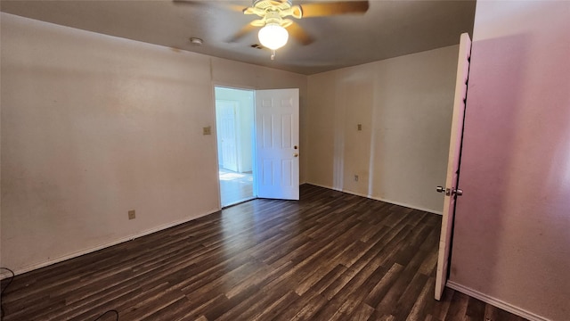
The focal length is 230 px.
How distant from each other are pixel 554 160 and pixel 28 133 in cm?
424

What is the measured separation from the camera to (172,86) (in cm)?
307

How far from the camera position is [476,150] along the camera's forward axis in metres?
1.79

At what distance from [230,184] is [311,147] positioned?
207 cm

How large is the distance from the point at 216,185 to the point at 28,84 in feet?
7.56

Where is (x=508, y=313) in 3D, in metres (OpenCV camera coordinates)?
(1.67, 1.14, 1.73)

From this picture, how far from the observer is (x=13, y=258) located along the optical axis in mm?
2225

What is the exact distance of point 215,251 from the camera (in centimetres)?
259

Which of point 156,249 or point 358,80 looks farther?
point 358,80

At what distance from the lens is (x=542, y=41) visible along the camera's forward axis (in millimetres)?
1491

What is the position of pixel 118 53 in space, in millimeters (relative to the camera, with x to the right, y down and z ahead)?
(-1877, -1203, 2625)

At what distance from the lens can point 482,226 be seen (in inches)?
71.5

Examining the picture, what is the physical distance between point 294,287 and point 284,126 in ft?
8.95

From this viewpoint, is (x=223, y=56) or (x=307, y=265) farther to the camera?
(x=223, y=56)

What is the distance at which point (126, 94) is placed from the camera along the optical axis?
272cm

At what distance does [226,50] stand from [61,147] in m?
2.17

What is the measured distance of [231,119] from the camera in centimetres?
691

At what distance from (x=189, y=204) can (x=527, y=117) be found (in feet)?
12.1

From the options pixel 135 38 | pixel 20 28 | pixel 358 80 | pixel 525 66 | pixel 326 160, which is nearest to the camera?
pixel 525 66

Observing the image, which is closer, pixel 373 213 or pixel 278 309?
pixel 278 309

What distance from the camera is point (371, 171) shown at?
422 centimetres

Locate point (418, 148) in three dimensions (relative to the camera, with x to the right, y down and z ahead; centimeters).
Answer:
(208, -19, 362)

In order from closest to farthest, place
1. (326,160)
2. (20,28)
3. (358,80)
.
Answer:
(20,28) < (358,80) < (326,160)
